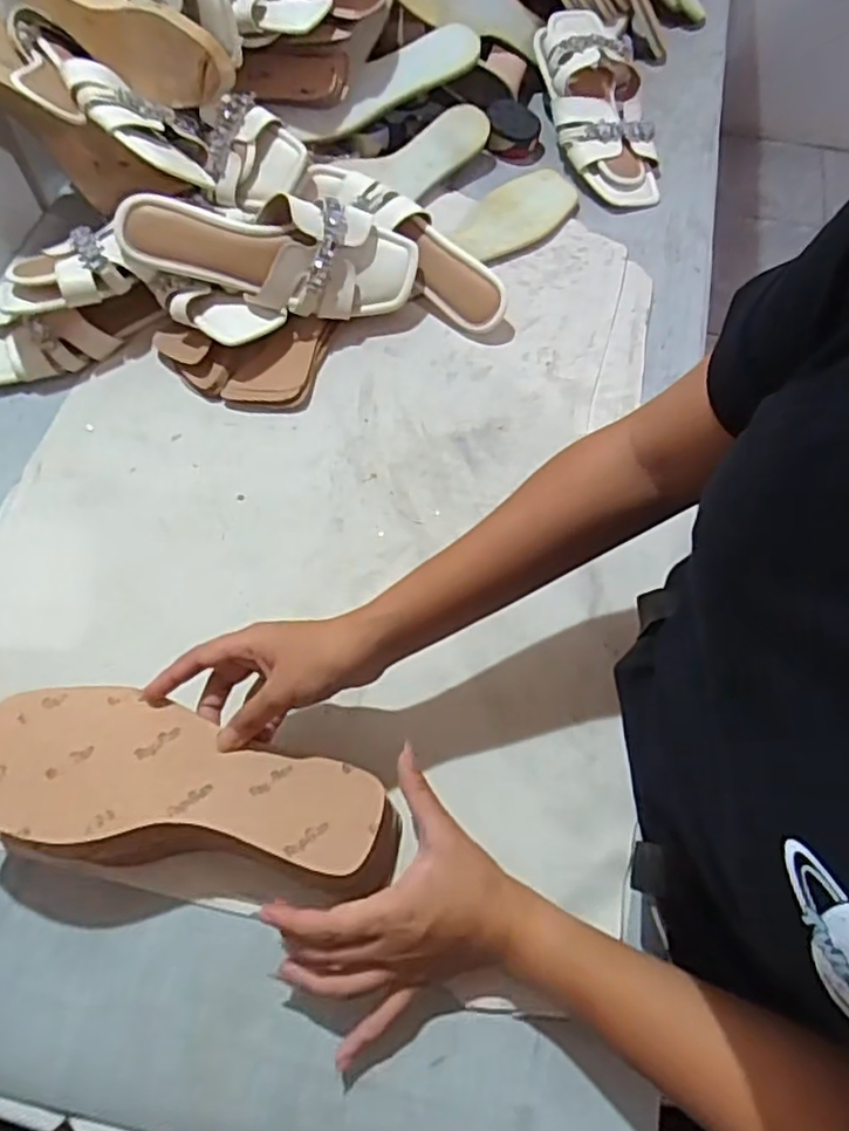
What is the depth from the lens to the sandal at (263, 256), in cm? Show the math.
Edge pixels: (114, 233), (417, 274)
Physical size parallel to the image plane: about 26.9 cm
Size in the image = sqrt((417 - 114)^2 + (274 - 233)^2) = 306 px
Focal length: about 720 px
Distance from the camera = focal length * physical size / size in the image = 720 * 26.9 / 306 = 63.3 cm
